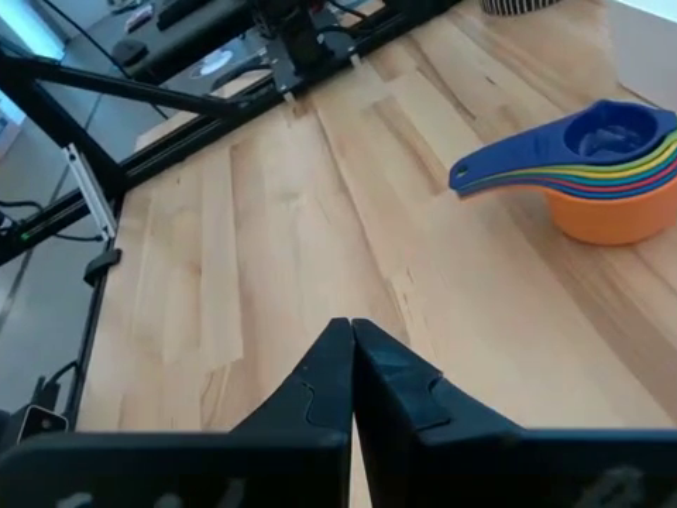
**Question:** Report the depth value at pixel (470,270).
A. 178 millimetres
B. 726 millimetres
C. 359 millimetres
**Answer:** C

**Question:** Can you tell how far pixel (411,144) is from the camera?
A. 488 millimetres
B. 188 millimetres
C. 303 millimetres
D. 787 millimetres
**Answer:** A

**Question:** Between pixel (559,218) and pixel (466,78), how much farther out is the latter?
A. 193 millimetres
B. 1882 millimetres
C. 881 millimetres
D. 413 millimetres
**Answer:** A

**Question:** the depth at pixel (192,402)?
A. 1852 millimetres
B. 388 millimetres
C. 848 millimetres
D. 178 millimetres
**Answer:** B

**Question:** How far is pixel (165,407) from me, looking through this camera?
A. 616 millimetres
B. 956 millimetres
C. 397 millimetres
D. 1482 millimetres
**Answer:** C

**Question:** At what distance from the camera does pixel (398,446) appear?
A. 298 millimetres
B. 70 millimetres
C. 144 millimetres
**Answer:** B

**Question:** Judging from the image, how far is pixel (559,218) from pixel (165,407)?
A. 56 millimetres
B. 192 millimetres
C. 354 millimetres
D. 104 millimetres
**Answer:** C

